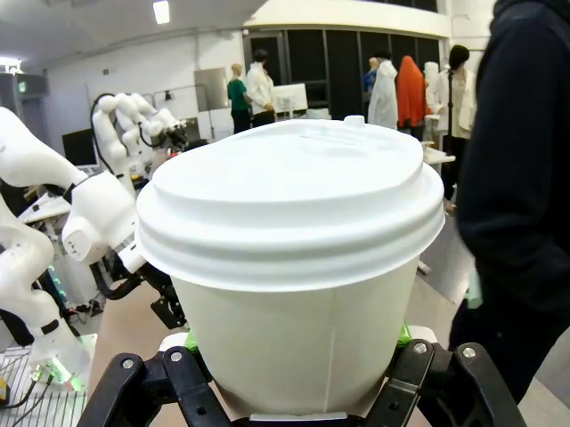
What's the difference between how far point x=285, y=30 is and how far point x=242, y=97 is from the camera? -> ~1.37m.
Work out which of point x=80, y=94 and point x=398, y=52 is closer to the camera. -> Point x=80, y=94.
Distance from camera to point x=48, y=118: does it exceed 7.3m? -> No.
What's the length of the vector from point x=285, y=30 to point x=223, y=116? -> ~2.16m.
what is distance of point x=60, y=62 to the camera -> ~4.48m.
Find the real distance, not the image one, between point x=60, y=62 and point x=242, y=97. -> ~3.80m.
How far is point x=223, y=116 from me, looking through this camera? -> ~5.79m.
